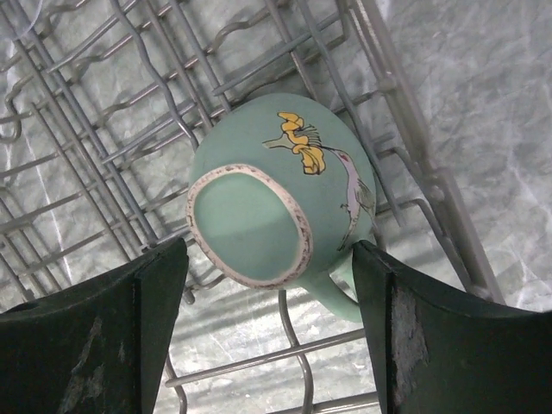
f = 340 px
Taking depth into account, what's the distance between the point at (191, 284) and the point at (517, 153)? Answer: 0.199 meters
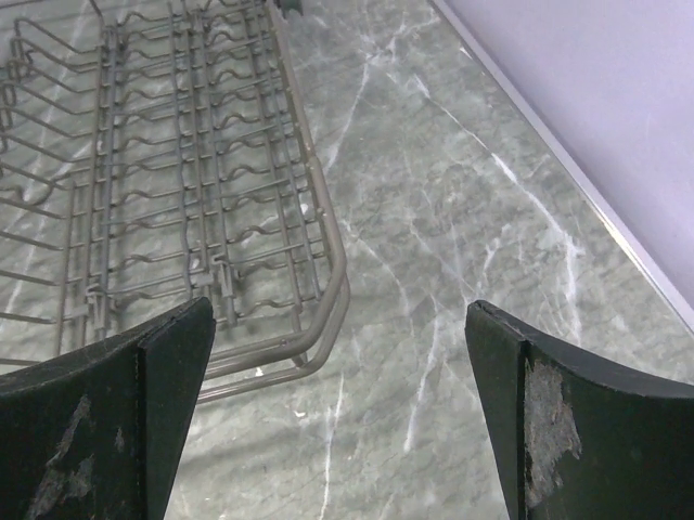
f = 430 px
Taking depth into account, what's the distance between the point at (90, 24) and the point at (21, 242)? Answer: 0.262 meters
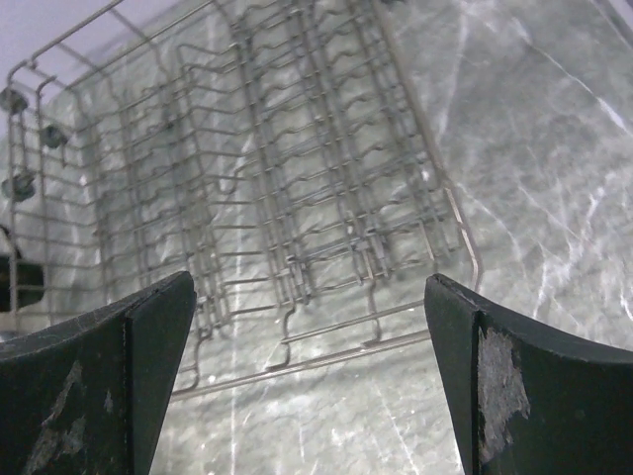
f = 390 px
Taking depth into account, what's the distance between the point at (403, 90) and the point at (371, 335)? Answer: 0.242 meters
